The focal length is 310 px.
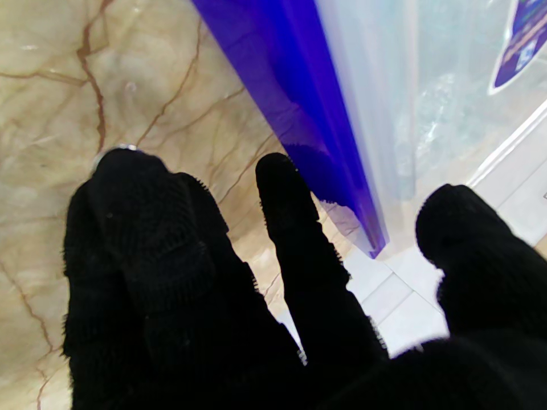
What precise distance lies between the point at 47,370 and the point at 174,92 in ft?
0.544

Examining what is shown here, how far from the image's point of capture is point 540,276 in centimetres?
6.4

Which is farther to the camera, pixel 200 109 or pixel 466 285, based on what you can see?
pixel 200 109

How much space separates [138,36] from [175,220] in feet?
0.221

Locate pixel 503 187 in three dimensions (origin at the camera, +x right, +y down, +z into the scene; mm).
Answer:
(261, -20, 356)

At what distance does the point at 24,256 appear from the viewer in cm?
11.8

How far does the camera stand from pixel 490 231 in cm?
7.7

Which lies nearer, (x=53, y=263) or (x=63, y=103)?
(x=63, y=103)

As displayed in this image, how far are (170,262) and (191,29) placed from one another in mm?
82

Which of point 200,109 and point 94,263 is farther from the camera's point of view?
point 200,109

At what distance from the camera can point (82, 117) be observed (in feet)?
0.329

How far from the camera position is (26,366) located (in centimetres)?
15.4

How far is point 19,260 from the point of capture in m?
0.117

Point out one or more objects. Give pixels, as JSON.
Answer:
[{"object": "bubble film", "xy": [435, 110]}]

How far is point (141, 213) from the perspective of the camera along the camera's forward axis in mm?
66

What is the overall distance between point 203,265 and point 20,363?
153 mm

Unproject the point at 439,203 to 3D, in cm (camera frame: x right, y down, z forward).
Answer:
(4.6, 0.0, 8.7)

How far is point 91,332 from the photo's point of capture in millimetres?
70
